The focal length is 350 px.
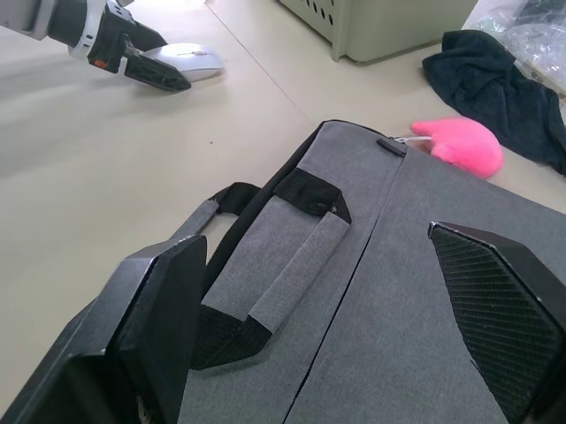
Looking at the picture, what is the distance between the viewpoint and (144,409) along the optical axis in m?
0.06

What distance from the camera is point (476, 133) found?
349 millimetres

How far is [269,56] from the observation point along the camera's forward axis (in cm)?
47.5

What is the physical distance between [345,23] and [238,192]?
294 millimetres

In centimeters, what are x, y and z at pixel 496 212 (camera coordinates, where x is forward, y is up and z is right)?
(30.1, -0.3, 19.1)

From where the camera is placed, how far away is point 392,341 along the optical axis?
209 mm

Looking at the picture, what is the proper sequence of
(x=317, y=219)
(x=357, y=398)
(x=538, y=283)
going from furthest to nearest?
1. (x=317, y=219)
2. (x=357, y=398)
3. (x=538, y=283)

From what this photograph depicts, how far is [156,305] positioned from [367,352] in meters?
0.17

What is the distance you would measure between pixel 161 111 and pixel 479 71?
0.41m

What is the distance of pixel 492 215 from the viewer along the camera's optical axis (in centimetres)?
29.7

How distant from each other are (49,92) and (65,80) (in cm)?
2.5

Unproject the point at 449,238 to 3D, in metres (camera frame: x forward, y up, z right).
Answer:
(0.093, -0.008, 0.046)

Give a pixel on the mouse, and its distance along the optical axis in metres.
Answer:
(190, 60), 0.412 metres

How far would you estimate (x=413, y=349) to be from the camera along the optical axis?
0.21m

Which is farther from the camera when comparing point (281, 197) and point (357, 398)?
point (281, 197)

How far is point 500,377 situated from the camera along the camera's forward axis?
0.233 feet

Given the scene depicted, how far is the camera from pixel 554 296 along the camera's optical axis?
62mm

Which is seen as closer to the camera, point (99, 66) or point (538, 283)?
point (538, 283)
